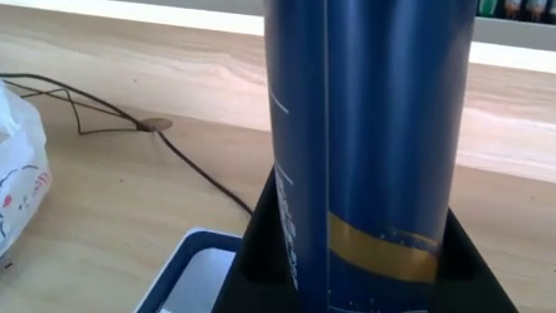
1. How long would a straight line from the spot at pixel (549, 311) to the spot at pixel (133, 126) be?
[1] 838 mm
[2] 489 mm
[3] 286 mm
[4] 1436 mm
[2]
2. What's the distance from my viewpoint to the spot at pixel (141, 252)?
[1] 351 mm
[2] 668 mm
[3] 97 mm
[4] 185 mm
[1]
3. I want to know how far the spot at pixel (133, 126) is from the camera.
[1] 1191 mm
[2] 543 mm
[2]
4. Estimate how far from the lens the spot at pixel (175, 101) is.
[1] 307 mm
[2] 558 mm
[2]
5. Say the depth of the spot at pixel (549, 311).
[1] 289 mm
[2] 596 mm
[1]
